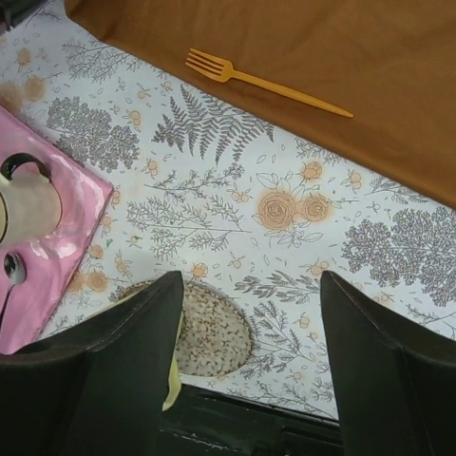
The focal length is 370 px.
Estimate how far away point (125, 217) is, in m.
0.452
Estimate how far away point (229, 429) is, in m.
0.469
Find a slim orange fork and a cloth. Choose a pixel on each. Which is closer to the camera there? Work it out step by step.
Slim orange fork: pixel (218, 68), depth ≈ 38.9 cm
Cloth: pixel (427, 80), depth ≈ 34.8 cm
Depths: 34.8 < 38.9
Closer: cloth
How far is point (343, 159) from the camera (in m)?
0.381
